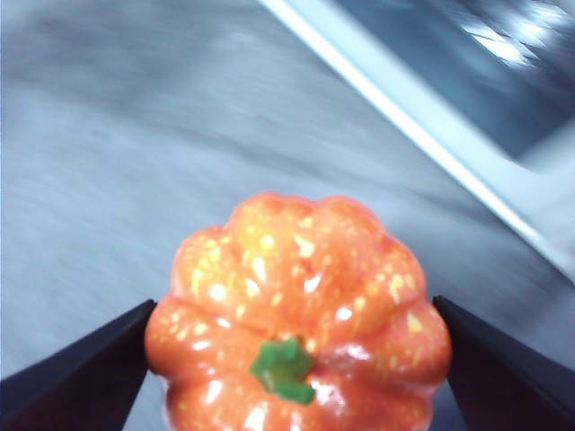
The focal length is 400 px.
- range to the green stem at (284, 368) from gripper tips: 0.033 metres
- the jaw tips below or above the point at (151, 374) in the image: above
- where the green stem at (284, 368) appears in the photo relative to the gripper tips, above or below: below
